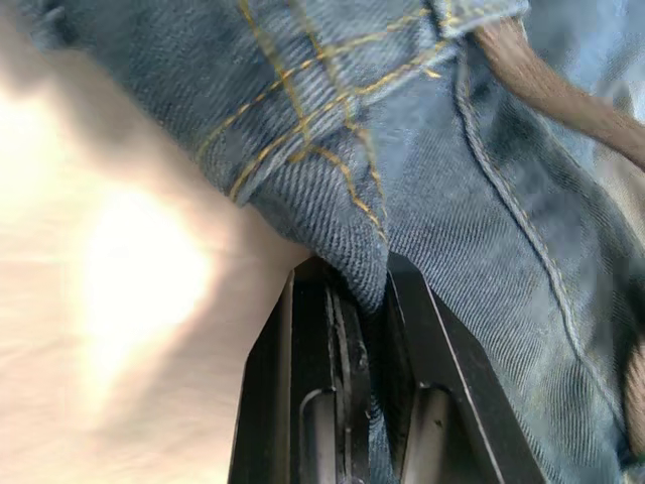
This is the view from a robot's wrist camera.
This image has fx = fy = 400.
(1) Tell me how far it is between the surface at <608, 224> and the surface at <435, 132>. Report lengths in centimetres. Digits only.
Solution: 7.0
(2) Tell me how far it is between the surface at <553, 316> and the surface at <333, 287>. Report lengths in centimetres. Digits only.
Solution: 8.1
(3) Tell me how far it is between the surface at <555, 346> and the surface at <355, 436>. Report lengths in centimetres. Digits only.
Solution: 8.2
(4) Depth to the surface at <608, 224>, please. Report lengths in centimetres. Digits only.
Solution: 12.4
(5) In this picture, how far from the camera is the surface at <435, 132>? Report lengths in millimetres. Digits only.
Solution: 101
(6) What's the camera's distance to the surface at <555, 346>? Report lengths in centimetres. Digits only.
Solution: 11.6
